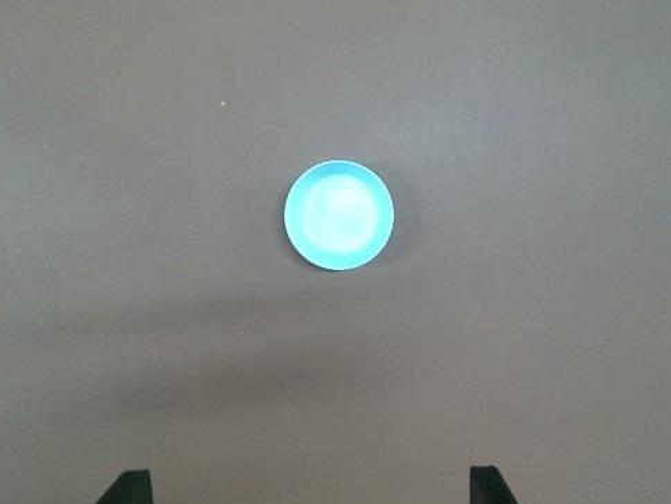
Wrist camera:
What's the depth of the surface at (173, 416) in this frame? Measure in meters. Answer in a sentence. The distance from the camera to the surface at (173, 416) is 0.669 m.
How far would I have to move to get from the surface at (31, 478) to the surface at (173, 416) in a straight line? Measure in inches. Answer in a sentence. The actual distance between the surface at (31, 478) and the surface at (173, 416) is close to 8.2 in.
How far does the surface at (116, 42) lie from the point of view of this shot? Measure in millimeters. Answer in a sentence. The range from the camera to the surface at (116, 42) is 632 mm.
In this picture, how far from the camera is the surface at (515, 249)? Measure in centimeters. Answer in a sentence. The estimated depth of the surface at (515, 249) from the camera is 63.6 cm.
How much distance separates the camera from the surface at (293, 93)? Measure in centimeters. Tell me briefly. The surface at (293, 93) sits 63.0 cm from the camera.
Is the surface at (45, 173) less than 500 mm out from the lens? No.
